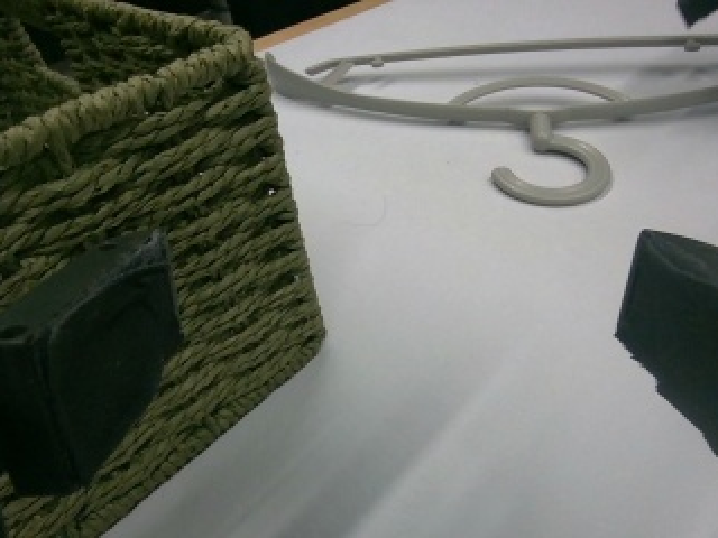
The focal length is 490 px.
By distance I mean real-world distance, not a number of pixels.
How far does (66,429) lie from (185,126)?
7.8 centimetres

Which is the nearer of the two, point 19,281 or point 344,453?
point 19,281

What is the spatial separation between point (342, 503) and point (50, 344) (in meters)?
0.12

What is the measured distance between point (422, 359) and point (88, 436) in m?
0.14

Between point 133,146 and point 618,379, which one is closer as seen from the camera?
point 133,146

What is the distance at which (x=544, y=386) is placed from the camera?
176mm

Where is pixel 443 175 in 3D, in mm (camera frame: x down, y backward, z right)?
(-56, -291, 50)

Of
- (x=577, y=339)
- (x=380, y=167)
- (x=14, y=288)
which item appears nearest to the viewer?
(x=14, y=288)

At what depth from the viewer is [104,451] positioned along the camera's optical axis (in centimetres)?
6.9

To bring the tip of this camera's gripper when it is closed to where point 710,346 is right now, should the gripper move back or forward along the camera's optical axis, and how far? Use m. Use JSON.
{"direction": "back", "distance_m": 0.041}

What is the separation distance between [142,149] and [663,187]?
263 mm

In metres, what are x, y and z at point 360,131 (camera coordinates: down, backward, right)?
(-0.098, -0.347, 0.001)

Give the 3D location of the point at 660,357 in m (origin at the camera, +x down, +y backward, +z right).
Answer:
(0.015, -0.080, 0.051)

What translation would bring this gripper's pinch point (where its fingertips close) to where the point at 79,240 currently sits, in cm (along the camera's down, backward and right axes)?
(-0.8, -0.1, -7.6)

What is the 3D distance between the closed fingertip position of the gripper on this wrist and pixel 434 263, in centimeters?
12.4

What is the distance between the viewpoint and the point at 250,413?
17.9 centimetres

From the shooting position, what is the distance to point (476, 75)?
0.41 metres

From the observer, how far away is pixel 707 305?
0.07m

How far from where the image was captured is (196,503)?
0.511ft

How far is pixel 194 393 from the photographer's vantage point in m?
0.16

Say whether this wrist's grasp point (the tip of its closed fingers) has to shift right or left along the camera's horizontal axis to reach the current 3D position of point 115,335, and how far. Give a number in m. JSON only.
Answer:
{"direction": "left", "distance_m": 0.048}

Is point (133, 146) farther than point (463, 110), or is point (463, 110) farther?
point (463, 110)

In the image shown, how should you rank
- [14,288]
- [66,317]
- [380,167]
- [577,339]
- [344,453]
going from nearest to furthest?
1. [66,317]
2. [14,288]
3. [344,453]
4. [577,339]
5. [380,167]

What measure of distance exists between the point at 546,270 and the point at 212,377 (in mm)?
152

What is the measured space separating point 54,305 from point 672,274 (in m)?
0.09

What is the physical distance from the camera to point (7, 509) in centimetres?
11.6

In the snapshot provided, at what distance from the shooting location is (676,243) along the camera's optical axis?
0.261 feet
